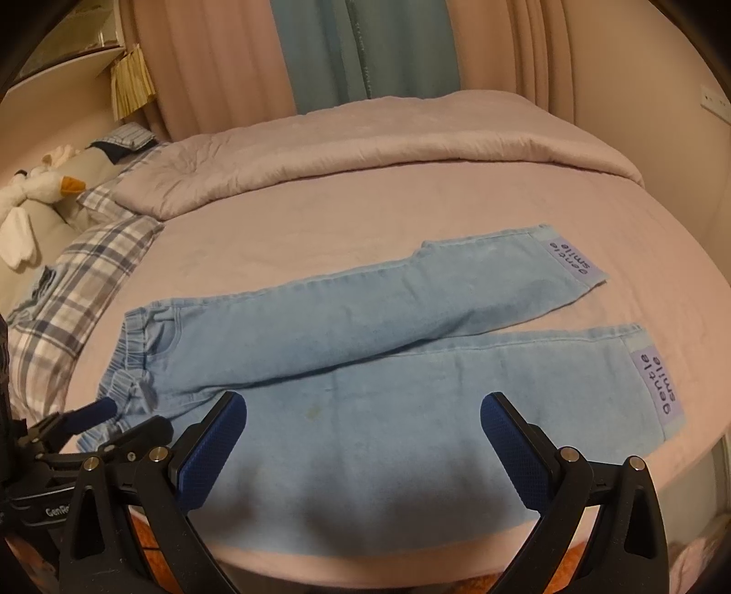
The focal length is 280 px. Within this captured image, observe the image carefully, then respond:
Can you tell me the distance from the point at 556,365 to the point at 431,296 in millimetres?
144

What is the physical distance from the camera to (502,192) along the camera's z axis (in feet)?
1.51

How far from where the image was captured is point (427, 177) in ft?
1.75

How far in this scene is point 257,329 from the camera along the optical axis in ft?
0.98

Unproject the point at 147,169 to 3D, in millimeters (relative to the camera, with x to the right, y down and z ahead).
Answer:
(-788, -522, 702)

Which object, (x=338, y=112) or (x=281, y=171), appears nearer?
(x=281, y=171)

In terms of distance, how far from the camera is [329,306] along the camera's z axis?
29.7 cm

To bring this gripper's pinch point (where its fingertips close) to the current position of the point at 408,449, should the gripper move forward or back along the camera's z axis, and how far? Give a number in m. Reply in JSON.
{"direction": "forward", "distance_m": 0.077}

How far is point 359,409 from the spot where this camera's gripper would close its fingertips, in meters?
0.12

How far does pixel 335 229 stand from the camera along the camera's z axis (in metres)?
0.45

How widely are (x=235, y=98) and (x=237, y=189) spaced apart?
0.89 meters

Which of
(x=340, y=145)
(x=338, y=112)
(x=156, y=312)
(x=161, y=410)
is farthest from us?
(x=338, y=112)

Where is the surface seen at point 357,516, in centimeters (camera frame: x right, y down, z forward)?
(-0.6, 15.5, 17.6)

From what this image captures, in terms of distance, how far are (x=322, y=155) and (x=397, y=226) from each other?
0.34 meters

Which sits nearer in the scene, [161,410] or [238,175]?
[161,410]

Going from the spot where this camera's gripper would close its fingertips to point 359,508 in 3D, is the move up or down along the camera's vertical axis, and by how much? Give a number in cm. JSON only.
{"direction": "down", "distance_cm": 11.3}

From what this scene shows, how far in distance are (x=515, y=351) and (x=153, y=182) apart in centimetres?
108.8

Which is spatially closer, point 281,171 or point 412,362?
point 412,362

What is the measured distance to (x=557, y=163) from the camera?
0.54m

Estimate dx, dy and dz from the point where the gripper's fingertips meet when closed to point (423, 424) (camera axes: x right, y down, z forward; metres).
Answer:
(0.047, 0.055, 0.089)

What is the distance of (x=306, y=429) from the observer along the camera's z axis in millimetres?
234

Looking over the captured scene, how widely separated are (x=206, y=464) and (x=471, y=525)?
0.19 metres

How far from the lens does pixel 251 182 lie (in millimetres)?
656

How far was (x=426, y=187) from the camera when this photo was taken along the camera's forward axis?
0.50 m

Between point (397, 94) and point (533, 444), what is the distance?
4.739ft

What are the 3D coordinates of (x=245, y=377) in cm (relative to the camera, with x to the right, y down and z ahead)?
(-12.0, 6.4, 26.4)

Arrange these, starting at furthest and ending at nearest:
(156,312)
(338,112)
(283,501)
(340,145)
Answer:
(338,112), (340,145), (156,312), (283,501)
